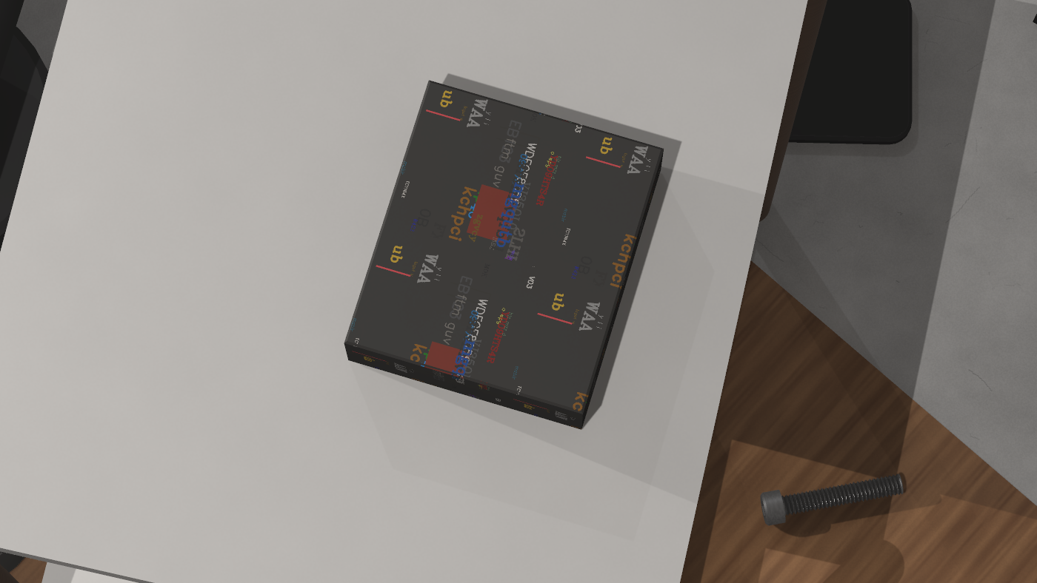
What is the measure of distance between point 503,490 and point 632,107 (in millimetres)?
135

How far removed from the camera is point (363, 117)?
1.159 m

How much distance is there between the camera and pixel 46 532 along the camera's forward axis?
3.703 ft

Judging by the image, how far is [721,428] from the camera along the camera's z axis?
163.9cm

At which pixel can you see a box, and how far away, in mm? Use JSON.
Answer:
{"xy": [504, 254], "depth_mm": 1119}

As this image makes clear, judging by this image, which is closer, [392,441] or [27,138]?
[392,441]

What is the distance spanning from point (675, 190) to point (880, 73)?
533 millimetres

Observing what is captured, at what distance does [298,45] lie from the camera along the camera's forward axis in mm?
1164

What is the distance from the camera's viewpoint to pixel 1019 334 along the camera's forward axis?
1.649 meters

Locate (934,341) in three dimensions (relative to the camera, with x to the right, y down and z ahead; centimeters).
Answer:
(19.5, 2.3, 164.8)

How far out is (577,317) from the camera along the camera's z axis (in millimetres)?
1114

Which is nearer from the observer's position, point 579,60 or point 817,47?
point 579,60

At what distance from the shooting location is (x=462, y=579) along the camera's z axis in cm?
112.5

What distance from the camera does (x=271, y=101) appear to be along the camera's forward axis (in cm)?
116.0

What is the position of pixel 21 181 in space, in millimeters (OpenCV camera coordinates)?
(-163, -36, 1154)

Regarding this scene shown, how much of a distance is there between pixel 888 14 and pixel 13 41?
414 millimetres

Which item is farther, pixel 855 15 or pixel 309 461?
pixel 855 15

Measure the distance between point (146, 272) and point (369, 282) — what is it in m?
0.080
